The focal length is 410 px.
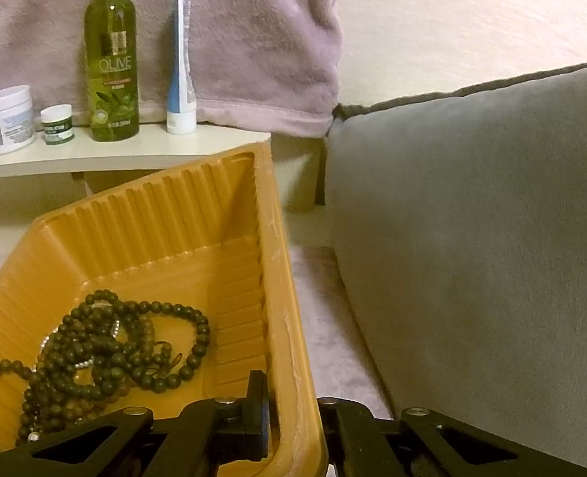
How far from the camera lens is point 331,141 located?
379 mm

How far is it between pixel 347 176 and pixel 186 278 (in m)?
0.146

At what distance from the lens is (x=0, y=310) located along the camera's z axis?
20.3cm

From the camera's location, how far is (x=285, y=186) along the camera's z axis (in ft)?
1.462

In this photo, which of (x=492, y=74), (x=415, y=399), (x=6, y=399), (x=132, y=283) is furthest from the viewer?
(x=492, y=74)

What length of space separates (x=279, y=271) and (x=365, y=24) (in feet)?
1.144

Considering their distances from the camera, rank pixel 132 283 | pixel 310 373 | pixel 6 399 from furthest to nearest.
pixel 132 283
pixel 6 399
pixel 310 373

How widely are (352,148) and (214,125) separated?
0.139 m

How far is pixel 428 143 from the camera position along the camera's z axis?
0.814ft

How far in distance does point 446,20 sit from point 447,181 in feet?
0.902

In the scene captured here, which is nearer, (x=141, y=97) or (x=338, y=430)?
(x=338, y=430)

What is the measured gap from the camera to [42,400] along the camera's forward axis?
7.47 inches

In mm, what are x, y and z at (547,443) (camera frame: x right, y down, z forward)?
(123, 93, 152)

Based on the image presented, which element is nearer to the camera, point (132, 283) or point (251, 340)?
point (251, 340)

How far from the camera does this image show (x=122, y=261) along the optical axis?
32.0 cm

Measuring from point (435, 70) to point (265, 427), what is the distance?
43.8 centimetres

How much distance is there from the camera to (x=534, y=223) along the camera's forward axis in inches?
6.91

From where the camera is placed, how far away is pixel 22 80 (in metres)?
0.333

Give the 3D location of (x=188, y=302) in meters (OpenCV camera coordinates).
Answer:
(-0.070, 0.042, 0.268)

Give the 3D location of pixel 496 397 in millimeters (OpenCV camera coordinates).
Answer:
(102, 76, 178)

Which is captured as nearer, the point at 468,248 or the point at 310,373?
the point at 310,373

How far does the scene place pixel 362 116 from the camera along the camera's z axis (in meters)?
0.356

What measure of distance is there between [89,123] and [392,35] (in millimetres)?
322
